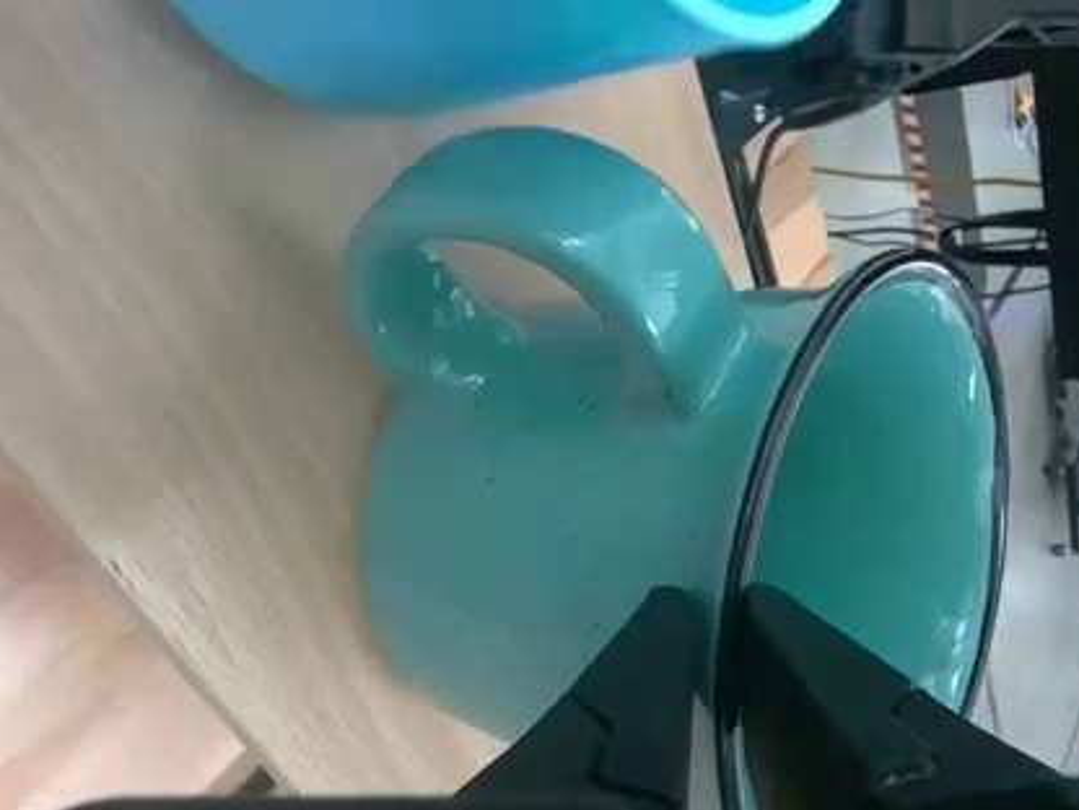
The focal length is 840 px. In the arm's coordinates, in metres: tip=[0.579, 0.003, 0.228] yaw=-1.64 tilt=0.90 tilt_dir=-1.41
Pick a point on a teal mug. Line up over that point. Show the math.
Teal mug: pixel (714, 440)
Spot straight below the gripper: (550, 572)
Offset right in the picture: about 0.008 m
Offset up in the picture: about 0.022 m
Picture right, in the arm's axes = (cos(yaw), sin(yaw)) = (cos(-1.64), sin(-1.64)) = (-0.069, -0.998)
Picture up, in the arm's axes = (-sin(yaw), cos(yaw)) = (0.998, -0.069)
Move = offset right * picture right + offset up * picture up = 0.008 * (-0.069, -0.998) + 0.022 * (0.998, -0.069) = (0.021, -0.010) m
Goal = tip + move = (0.579, 0.003) + (0.021, -0.010) = (0.600, -0.007) m
Distance to move = sqrt(0.021^2 + (-0.010)^2) = 0.023 m
Lined up already (within 0.02 m)? 0.023 >= 0.02, so no
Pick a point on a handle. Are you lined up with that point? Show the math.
Handle: pixel (525, 190)
Spot straight below the gripper: (550, 572)
Offset right in the picture: about -0.006 m
Offset up in the picture: about 0.054 m
Picture right, in the arm's axes = (cos(yaw), sin(yaw)) = (cos(-1.64), sin(-1.64)) = (-0.069, -0.998)
Picture up, in the arm's axes = (-sin(yaw), cos(yaw)) = (0.998, -0.069)
Move = offset right * picture right + offset up * picture up = -0.006 * (-0.069, -0.998) + 0.054 * (0.998, -0.069) = (0.054, 0.002) m
Goal = tip + move = (0.579, 0.003) + (0.054, 0.002) = (0.633, 0.005) m
Distance to move = sqrt(0.054^2 + 0.002^2) = 0.054 m
Lined up (within 0.02 m)? 0.054 >= 0.02, so no
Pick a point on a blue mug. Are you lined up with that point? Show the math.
Blue mug: pixel (392, 55)
Spot straight below the gripper: (550, 572)
Offset right in the picture: about -0.015 m
Offset up in the picture: about 0.071 m
Picture right, in the arm's axes = (cos(yaw), sin(yaw)) = (cos(-1.64), sin(-1.64)) = (-0.069, -0.998)
Picture up, in the arm's axes = (-sin(yaw), cos(yaw)) = (0.998, -0.069)
Move = offset right * picture right + offset up * picture up = -0.015 * (-0.069, -0.998) + 0.071 * (0.998, -0.069) = (0.072, 0.010) m
Goal = tip + move = (0.579, 0.003) + (0.072, 0.010) = (0.651, 0.013) m
Distance to move = sqrt(0.072^2 + 0.010^2) = 0.073 m
Lined up (within 0.02 m)? 0.073 >= 0.02, so no
